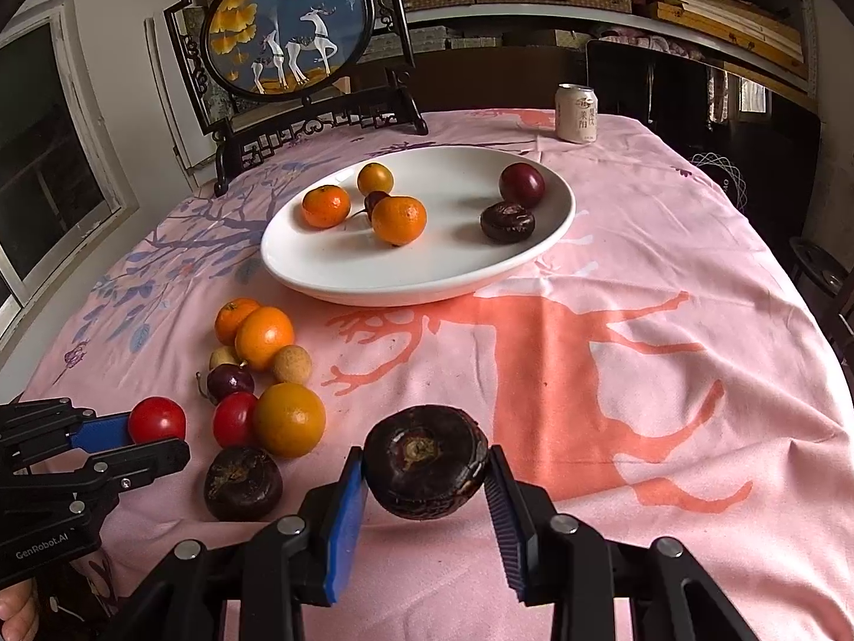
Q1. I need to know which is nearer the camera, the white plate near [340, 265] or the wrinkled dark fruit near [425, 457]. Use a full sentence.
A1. Between the white plate near [340, 265] and the wrinkled dark fruit near [425, 457], the one more in the foreground is the wrinkled dark fruit.

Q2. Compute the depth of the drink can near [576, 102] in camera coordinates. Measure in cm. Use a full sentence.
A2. The camera is separated from the drink can near [576, 102] by 38.2 cm.

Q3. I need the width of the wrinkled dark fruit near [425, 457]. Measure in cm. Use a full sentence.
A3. Side to side, the width of the wrinkled dark fruit near [425, 457] is about 3.8 cm.

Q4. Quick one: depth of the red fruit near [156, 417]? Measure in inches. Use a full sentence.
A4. In this image, the depth of the red fruit near [156, 417] is roughly 5.4 in.

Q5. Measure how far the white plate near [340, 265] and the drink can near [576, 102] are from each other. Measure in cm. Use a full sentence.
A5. The distance separating the white plate near [340, 265] and the drink can near [576, 102] is roughly 41.9 cm.

